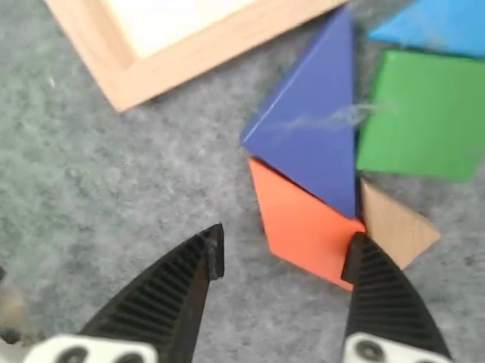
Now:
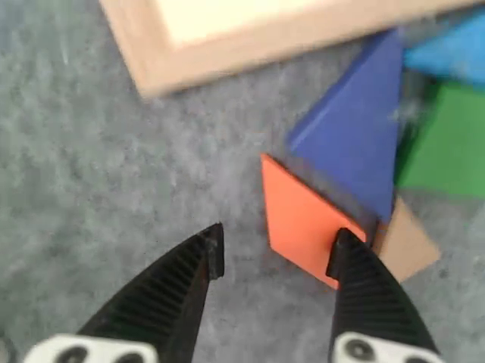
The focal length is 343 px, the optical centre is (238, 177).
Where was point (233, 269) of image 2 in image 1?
[242, 270]
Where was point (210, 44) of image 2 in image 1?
[172, 53]
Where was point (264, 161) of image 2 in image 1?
[251, 163]
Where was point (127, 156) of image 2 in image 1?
[124, 171]
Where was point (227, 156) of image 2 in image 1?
[217, 159]
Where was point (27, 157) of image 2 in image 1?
[38, 182]
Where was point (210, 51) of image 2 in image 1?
[173, 59]
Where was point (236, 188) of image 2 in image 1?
[233, 191]
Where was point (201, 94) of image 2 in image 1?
[180, 102]
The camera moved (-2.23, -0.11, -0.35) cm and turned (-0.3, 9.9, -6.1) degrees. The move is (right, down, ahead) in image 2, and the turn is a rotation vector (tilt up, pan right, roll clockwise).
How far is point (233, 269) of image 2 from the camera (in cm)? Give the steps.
Match in image 1: (242, 270)
Lens distortion: small
Corrected for the turn = (242, 270) rotated by (0.3, -9.9, 6.1) degrees = (172, 266)
Disparity in x = 172 - 233 = -61 px
Pixels from centre = 172 - 238 = -66 px
Depth = (focal length * move right - pixels from centre * move ahead) / disparity = (343 * (-2.23) - (-66) * (-0.35)) / (-61) = (-764.89 - 23.1) / (-61) = -787.99 / (-61) = 12.9 cm
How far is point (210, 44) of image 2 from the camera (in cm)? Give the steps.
Match in image 1: (172, 53)
Lens distortion: small
Corrected for the turn = (172, 53) rotated by (0.3, -9.9, 6.1) degrees = (122, 35)
Disparity in x = 122 - 210 = -88 px
Pixels from centre = 122 - 238 = -116 px
Depth = (focal length * move right - pixels from centre * move ahead) / disparity = (343 * (-2.23) - (-116) * (-0.35)) / (-88) = (-764.89 - 40.6) / (-88) = -805.49 / (-88) = 9.2 cm
